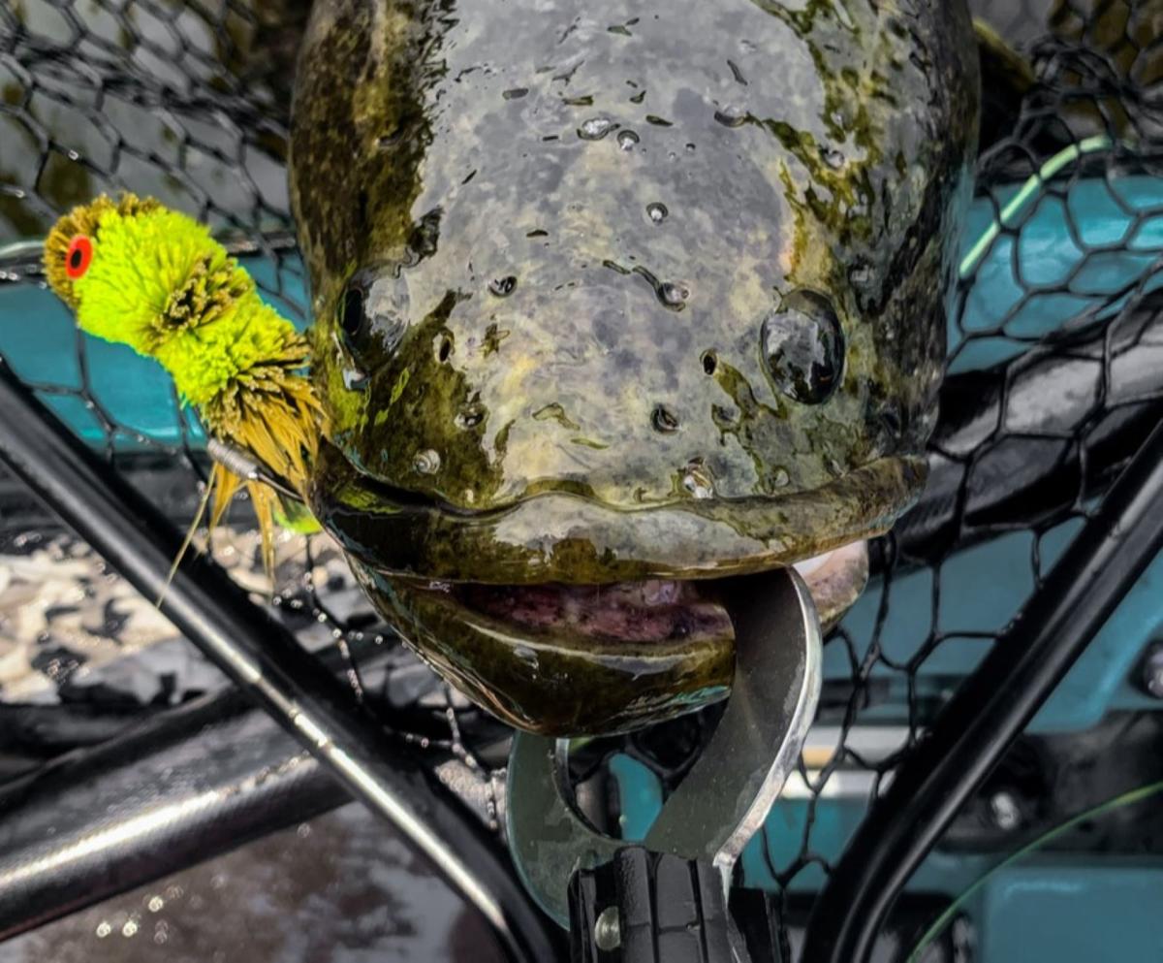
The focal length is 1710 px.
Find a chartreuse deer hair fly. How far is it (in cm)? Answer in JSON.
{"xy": [194, 337], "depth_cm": 26.4}
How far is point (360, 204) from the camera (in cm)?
26.4
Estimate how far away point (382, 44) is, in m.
0.275
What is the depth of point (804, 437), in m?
0.243
